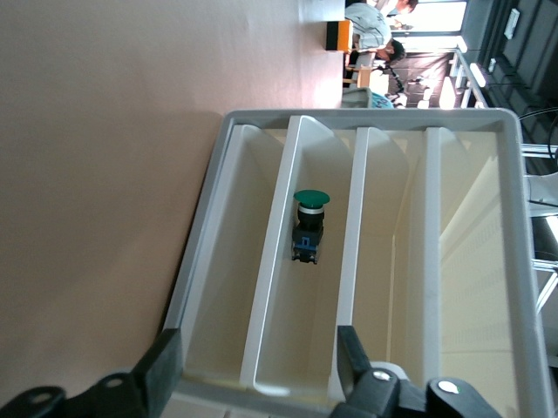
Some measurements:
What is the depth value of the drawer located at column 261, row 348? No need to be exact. 28 cm
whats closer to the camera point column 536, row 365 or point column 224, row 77 Point column 536, row 365
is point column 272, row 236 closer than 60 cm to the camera Yes
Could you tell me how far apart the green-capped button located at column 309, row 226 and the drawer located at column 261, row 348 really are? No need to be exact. 15 cm
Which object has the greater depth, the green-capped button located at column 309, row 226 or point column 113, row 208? The green-capped button located at column 309, row 226
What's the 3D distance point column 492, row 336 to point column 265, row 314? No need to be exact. 18 cm
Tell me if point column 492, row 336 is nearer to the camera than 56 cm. Yes
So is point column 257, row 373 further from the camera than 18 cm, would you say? Yes
